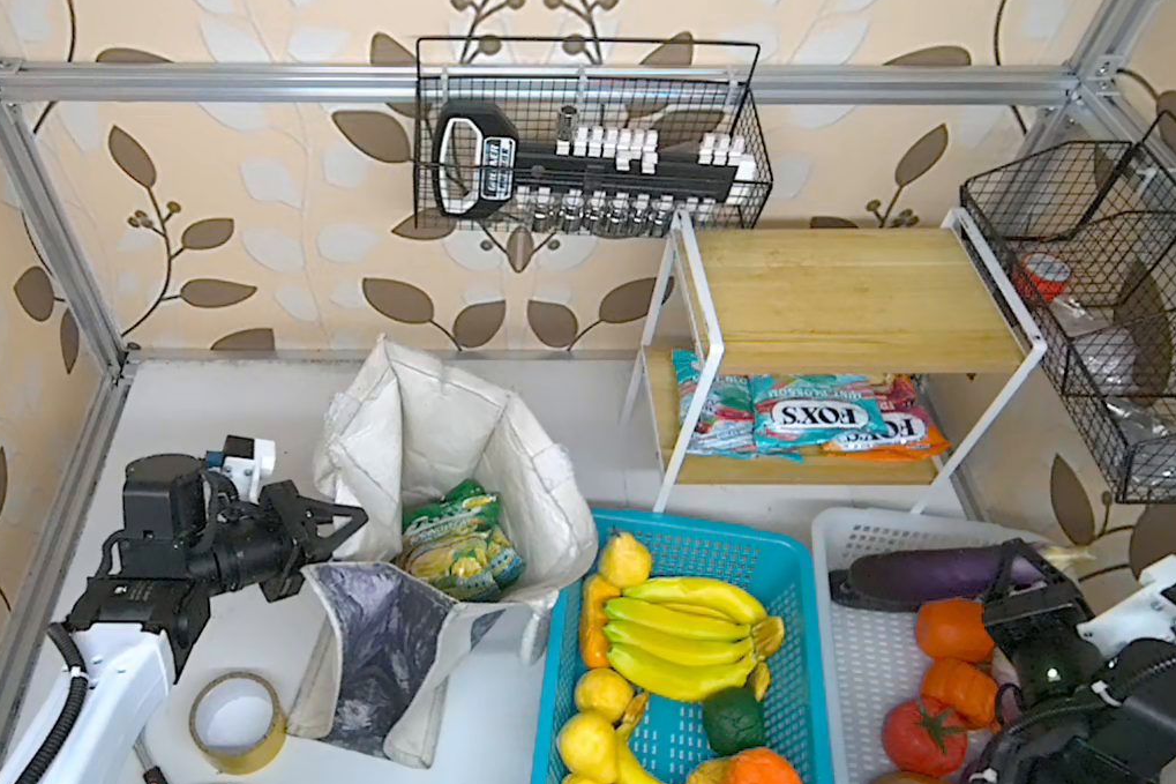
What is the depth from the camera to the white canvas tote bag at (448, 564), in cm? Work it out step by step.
Edges: (429, 758), (468, 370)
Actual span: about 40.2 cm
Span in pixels = sqrt((468 - 429)^2 + (758 - 370)^2) = 390 px
Focal length: about 850 px
Distance = focal length * actual span / span in pixels = 850 * 40.2 / 390 = 87.6 cm
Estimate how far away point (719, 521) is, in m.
1.073
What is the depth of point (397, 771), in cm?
85.9
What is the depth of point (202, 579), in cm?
64.6
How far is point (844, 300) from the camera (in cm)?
81.7
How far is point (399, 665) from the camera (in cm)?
80.8
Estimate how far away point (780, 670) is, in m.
0.872
